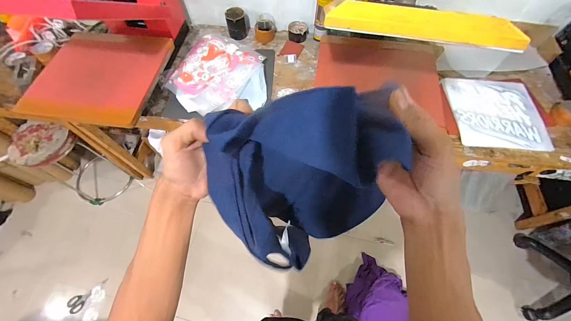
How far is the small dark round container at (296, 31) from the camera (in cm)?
106.6
